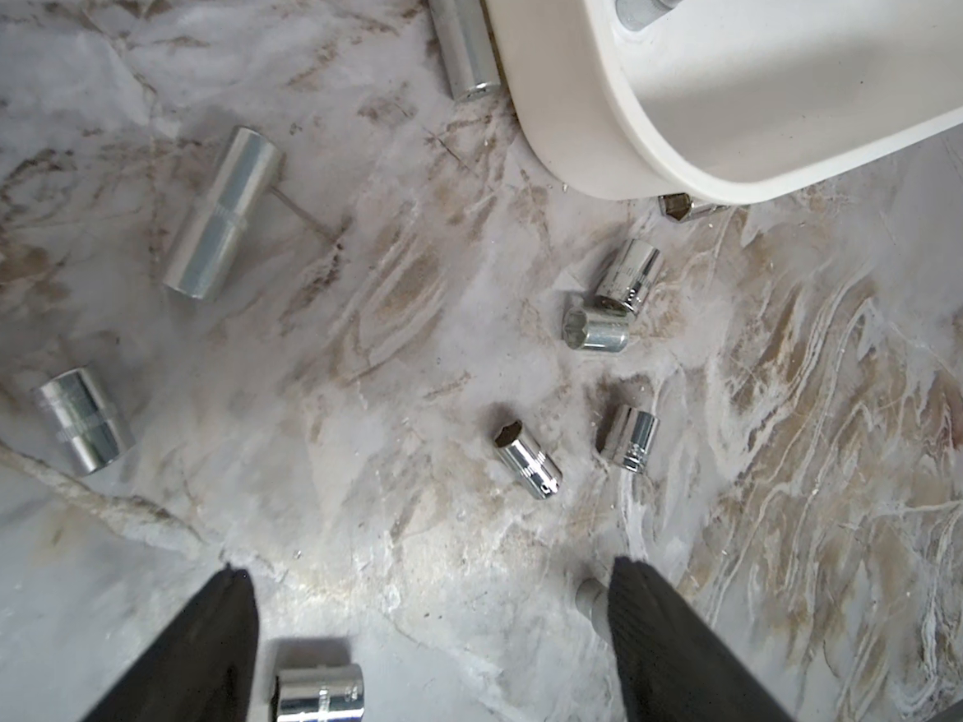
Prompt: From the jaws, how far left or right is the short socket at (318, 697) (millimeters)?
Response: 34 millimeters left

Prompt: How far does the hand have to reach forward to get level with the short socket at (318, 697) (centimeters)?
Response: 3.0 centimeters

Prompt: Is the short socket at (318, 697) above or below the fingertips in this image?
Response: below

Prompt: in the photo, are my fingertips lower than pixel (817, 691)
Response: no

